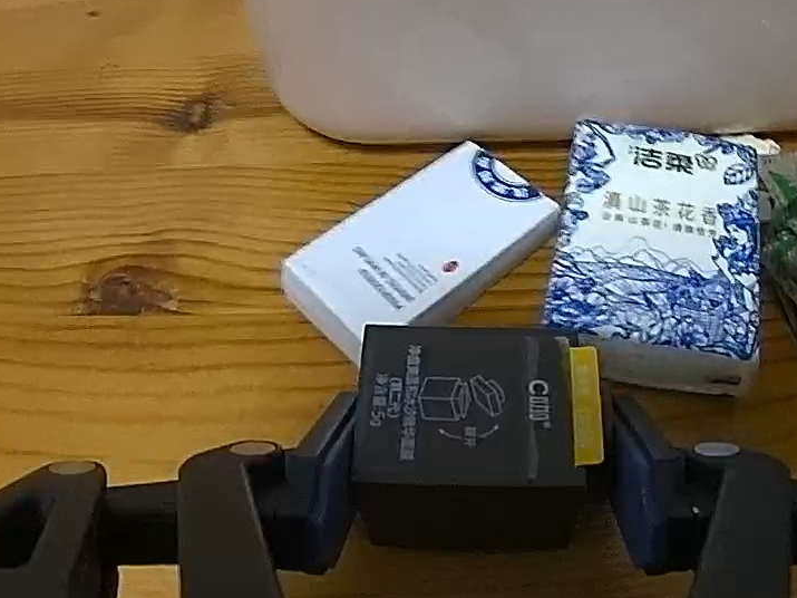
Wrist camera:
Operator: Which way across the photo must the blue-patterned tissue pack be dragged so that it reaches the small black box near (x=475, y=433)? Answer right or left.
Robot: Left
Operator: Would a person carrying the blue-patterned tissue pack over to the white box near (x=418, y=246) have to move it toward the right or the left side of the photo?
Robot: Left
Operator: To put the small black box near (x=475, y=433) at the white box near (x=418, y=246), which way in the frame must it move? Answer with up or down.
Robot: Up
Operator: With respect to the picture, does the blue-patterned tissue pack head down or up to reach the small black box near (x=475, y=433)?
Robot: Down
